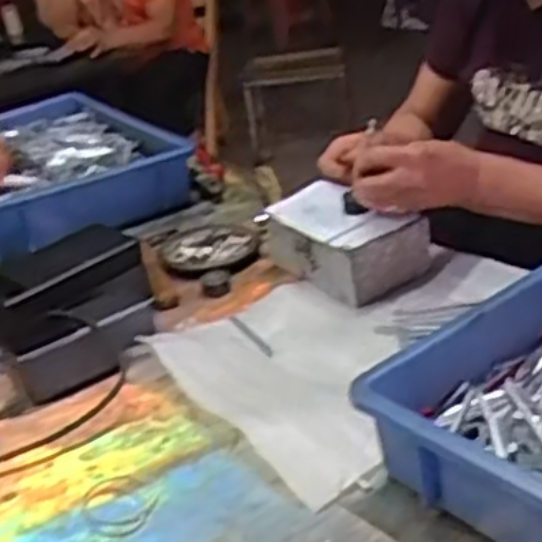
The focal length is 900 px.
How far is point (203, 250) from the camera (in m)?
1.018
